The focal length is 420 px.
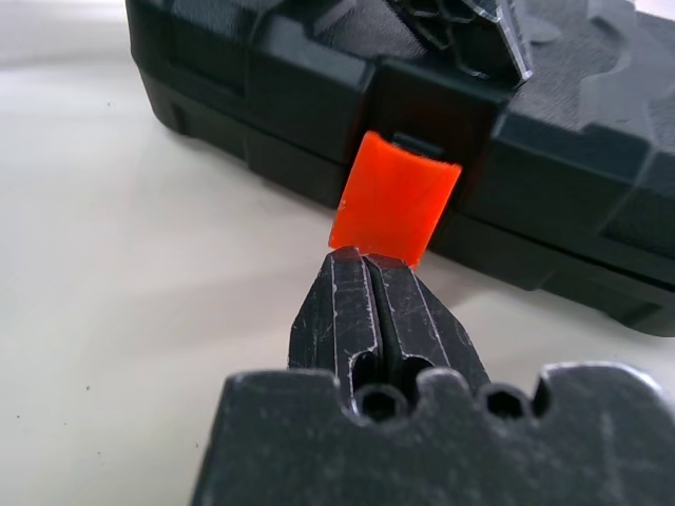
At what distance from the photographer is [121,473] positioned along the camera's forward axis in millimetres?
99

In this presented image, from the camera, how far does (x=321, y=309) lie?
6.9cm

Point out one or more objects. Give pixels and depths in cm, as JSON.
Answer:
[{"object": "latch", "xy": [396, 201], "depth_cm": 11.2}]

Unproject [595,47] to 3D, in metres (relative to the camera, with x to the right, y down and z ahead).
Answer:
(0.089, -0.067, 0.141)

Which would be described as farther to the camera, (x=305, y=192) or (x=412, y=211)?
(x=305, y=192)

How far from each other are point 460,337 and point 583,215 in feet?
0.24

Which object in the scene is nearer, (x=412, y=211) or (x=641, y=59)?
(x=412, y=211)

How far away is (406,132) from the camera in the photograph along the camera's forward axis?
11.8 cm

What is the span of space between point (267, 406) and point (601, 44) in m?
0.16

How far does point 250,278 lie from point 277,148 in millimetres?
46

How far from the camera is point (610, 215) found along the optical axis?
4.38 inches

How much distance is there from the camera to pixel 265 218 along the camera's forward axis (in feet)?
0.50

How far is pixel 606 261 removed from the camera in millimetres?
122

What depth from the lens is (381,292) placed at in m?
0.07

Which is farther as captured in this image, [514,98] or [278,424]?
[514,98]

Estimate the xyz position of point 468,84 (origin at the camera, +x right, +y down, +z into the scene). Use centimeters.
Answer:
(3.5, -4.2, 10.7)

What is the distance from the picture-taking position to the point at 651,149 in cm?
10.4

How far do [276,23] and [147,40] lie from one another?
0.162 ft
